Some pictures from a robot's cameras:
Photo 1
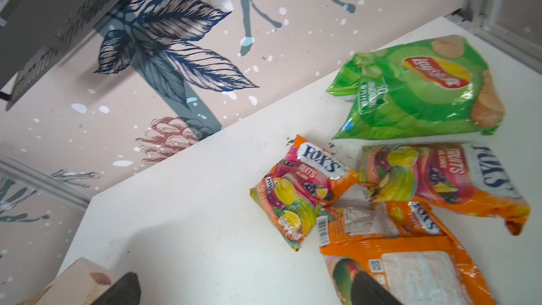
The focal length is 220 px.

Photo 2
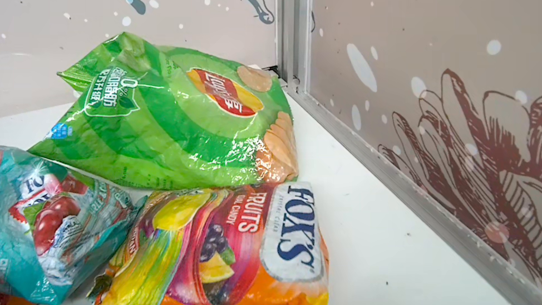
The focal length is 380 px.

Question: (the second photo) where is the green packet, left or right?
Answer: left

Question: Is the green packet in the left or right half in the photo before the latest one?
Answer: right

